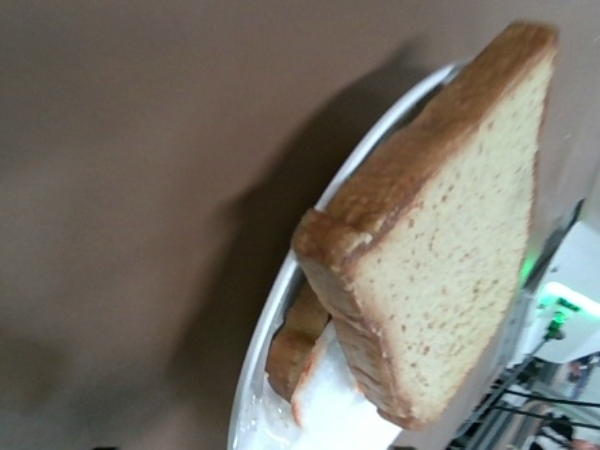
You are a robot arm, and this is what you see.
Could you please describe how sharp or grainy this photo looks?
The photo looks somewhat soft and grainy.
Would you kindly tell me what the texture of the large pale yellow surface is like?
Porous, with small brownish holes
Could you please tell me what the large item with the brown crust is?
It is a slice of bread.
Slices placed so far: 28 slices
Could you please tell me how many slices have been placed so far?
28 slices
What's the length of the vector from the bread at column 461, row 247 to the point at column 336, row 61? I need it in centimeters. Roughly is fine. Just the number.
8
